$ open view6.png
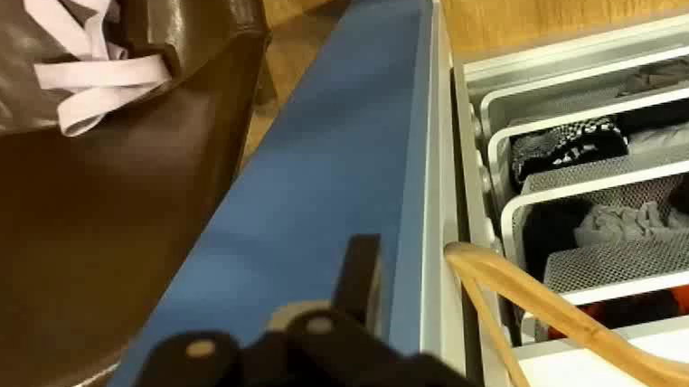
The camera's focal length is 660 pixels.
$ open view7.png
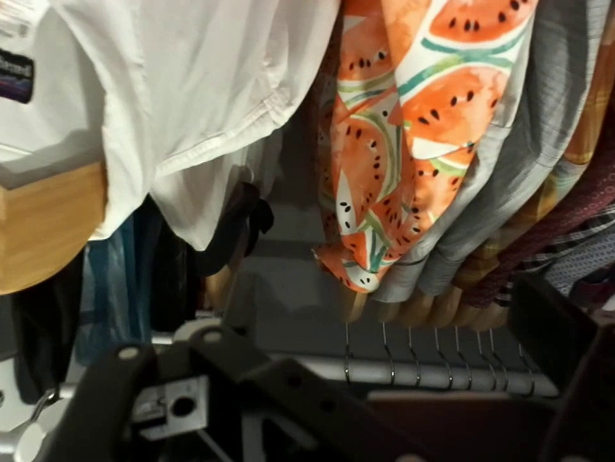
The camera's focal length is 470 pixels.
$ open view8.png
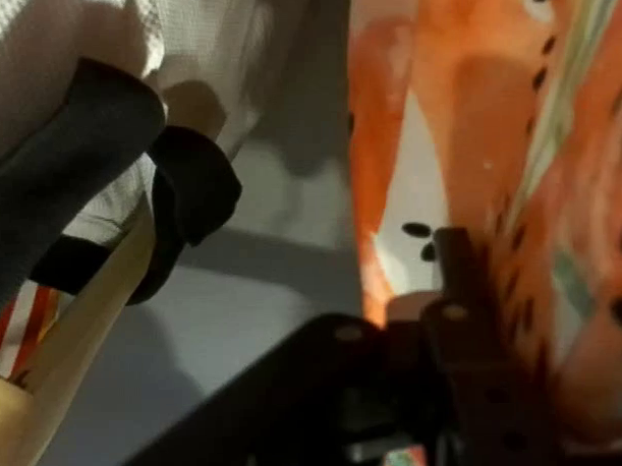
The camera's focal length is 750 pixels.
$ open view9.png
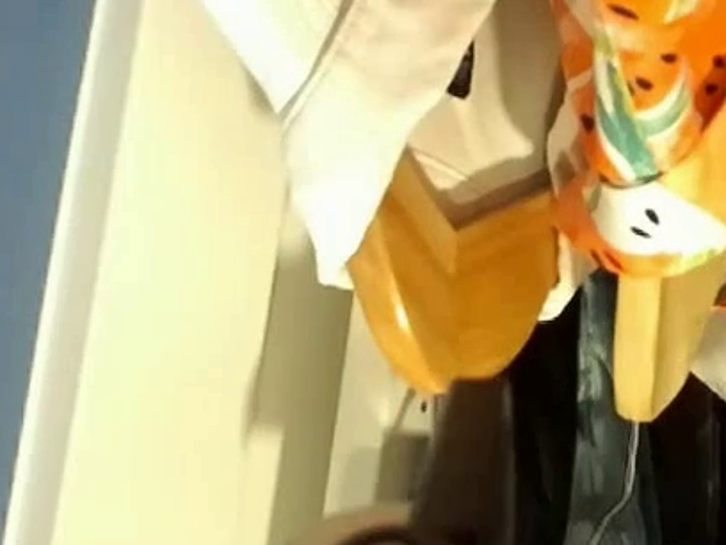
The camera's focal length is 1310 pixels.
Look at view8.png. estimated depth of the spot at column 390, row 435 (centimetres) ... 12.4
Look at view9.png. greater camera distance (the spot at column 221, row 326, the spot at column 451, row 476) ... spot at column 221, row 326
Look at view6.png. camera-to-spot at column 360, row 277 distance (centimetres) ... 13.8
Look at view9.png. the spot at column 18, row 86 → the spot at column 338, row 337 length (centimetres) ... 15.3
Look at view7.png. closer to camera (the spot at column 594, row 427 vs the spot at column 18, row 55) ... spot at column 594, row 427
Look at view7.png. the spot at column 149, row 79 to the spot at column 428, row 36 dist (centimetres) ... 15.5
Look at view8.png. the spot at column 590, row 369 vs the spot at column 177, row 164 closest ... spot at column 590, row 369
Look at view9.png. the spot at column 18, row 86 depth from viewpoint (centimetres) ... 33.4
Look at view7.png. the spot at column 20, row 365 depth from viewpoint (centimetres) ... 26.0
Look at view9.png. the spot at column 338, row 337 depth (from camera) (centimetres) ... 45.1
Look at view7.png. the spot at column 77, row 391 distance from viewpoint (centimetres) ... 9.4
